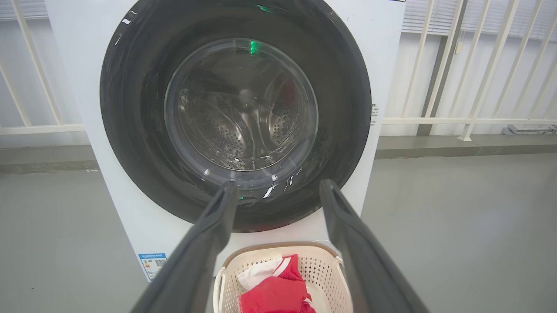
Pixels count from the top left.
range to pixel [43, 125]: 1135 mm.
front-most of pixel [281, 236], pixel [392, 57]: Pixel [392, 57].
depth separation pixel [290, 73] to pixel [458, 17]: 726 mm.
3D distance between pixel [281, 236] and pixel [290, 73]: 403 mm.
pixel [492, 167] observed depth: 1215 mm.
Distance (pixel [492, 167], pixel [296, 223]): 1411 mm.
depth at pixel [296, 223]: 545 mm.
